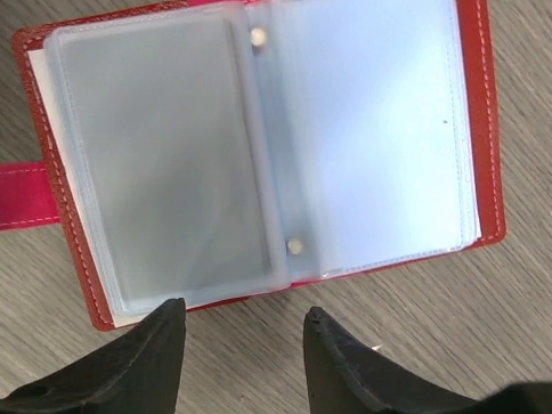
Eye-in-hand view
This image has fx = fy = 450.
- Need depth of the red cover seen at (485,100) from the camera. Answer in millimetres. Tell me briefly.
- The depth is 142 mm.
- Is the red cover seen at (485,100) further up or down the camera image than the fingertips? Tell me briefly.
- The red cover seen at (485,100) is further up in the camera image.
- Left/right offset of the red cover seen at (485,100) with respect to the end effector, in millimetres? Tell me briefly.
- I'd say 78 mm right.
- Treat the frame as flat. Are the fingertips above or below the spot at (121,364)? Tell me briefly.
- The fingertips appear above the spot at (121,364) in the frame.
